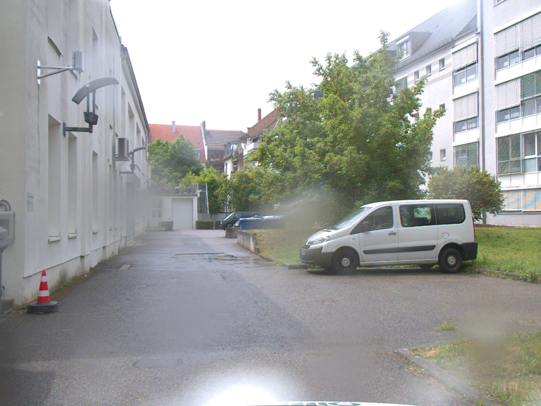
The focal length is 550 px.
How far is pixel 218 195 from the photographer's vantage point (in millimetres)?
71829

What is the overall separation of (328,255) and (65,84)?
739cm

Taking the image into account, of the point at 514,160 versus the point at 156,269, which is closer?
the point at 156,269

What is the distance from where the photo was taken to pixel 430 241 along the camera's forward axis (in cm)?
1464

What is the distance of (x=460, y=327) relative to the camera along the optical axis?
677cm

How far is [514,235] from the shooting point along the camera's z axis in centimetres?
2221

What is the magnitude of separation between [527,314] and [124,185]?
2314 cm

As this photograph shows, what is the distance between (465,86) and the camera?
3596cm

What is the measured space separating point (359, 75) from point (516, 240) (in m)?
9.46

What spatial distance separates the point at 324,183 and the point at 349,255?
28.6ft

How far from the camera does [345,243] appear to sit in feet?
47.0

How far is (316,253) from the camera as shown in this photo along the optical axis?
563 inches

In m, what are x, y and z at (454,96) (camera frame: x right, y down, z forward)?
(12.56, -6.93, 36.89)

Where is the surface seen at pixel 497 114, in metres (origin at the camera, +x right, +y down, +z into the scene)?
(13.91, -5.15, 32.97)

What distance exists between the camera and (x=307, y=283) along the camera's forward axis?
11.9 metres

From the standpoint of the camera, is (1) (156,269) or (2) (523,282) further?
(1) (156,269)

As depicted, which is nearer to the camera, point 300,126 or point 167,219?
point 300,126

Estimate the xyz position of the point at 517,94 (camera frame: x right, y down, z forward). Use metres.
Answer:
(14.30, -5.99, 31.06)

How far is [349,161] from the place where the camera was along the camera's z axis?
21.7 m

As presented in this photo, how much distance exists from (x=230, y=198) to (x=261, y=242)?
48.6m

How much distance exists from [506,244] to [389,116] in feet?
20.9

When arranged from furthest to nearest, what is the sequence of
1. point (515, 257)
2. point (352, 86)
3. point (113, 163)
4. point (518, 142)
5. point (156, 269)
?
1. point (518, 142)
2. point (352, 86)
3. point (113, 163)
4. point (515, 257)
5. point (156, 269)

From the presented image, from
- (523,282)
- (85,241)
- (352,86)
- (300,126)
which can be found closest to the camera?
(523,282)
